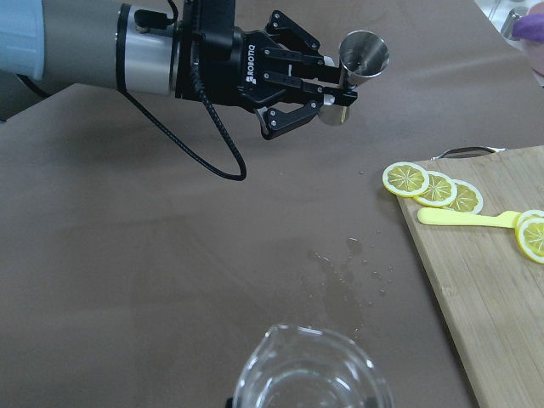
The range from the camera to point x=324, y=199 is 0.53 metres.
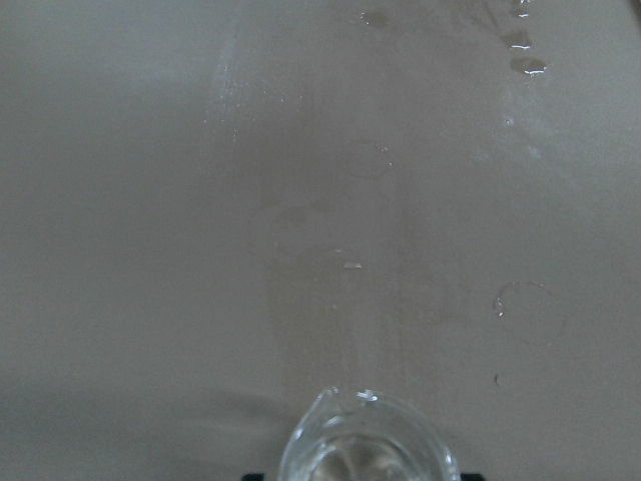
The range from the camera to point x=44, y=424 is 0.19 metres.
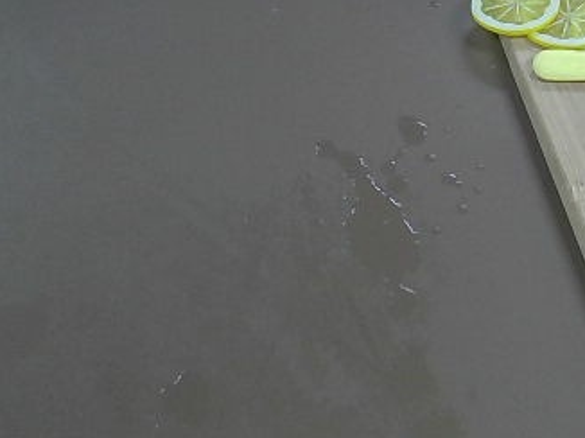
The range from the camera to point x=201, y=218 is 0.49 metres.
